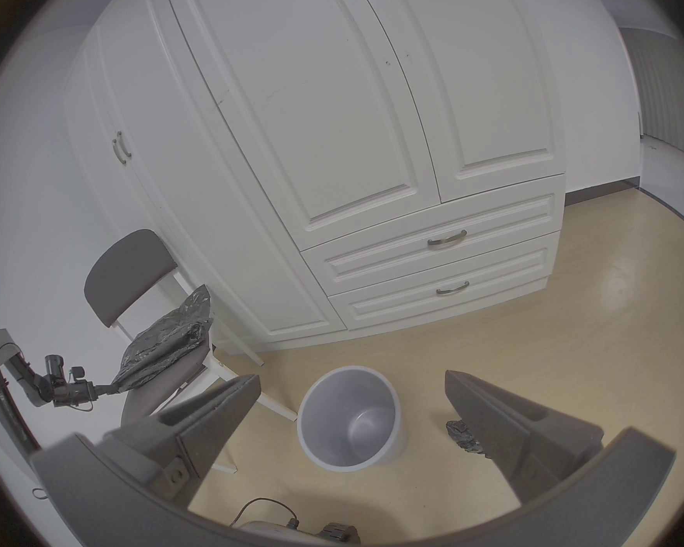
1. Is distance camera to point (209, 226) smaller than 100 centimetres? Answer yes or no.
yes
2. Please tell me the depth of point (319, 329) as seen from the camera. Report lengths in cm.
around 77.6 centimetres
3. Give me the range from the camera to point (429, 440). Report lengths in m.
around 0.408 metres
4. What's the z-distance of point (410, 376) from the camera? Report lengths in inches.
around 23.1 inches
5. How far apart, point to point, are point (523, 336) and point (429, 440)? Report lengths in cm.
around 44.4 centimetres
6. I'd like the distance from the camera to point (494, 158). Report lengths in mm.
around 358 millimetres
